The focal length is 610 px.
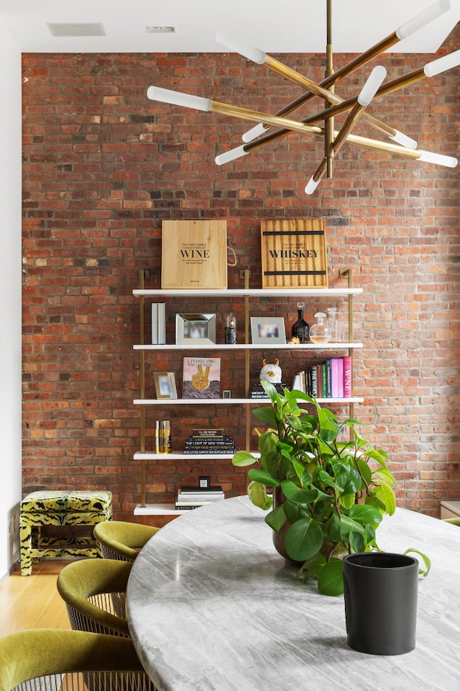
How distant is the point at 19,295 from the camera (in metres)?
4.39

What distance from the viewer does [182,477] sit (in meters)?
4.42

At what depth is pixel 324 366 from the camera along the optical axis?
4262mm

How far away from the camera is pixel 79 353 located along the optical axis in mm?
4445

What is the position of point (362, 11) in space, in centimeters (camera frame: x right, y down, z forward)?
(85, -214, 393)

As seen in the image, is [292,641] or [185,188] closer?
[292,641]

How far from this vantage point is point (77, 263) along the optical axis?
4449 millimetres

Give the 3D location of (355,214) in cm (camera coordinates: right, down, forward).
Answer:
(92, -97, 449)

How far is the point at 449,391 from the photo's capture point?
4.48 metres

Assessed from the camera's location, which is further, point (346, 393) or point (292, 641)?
point (346, 393)

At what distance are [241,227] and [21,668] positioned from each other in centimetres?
359

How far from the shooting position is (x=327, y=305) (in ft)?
14.7

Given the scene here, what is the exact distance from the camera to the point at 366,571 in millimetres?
1044

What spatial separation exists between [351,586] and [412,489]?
362 centimetres

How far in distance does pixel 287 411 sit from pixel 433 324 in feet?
10.6

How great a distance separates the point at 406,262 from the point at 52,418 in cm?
283

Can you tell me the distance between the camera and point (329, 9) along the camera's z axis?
2.38m

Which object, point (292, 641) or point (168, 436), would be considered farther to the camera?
point (168, 436)

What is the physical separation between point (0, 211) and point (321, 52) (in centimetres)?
257

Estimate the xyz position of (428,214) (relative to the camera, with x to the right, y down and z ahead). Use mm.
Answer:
(1460, -967, 4500)

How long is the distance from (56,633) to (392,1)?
397 centimetres
